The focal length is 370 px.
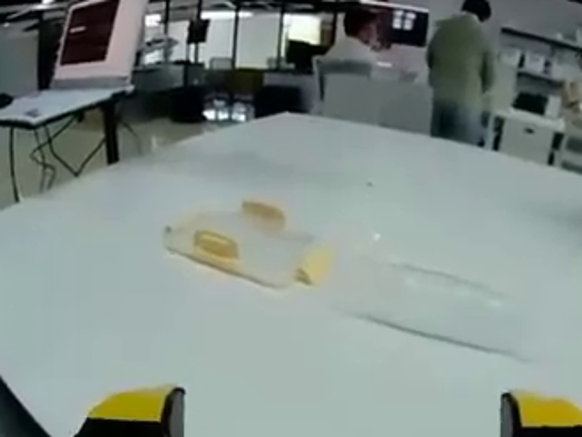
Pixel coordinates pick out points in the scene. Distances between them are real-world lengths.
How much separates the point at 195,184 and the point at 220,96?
5011 millimetres

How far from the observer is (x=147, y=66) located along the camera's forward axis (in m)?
5.162

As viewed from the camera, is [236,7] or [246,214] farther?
[236,7]

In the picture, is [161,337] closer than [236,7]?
Yes

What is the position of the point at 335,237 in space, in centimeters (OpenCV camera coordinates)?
(5.4, 2.4, 45.9)

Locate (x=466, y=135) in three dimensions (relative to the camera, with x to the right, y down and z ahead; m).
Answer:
(1.198, -0.588, 2.349)

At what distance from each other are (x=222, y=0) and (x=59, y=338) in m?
6.101

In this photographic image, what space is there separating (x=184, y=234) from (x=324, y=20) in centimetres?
566.6

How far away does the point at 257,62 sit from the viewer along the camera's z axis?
5.452m

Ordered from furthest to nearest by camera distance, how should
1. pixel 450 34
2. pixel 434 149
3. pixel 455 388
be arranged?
1. pixel 450 34
2. pixel 434 149
3. pixel 455 388

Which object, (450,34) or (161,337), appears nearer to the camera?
(161,337)

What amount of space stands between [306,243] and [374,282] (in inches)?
3.97

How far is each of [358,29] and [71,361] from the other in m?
2.580

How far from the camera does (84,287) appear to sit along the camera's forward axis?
1.117 feet

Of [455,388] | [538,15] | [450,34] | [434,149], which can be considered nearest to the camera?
[455,388]

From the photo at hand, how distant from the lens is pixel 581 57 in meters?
3.781

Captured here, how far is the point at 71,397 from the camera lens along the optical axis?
21.8 centimetres

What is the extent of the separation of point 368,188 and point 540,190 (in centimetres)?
44.0

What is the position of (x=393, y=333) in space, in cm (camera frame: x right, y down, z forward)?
(8.7, 9.9, 30.3)

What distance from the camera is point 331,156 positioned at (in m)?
0.810

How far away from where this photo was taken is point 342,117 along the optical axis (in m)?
1.596

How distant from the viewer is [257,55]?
17.770ft

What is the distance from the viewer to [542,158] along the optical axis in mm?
2466
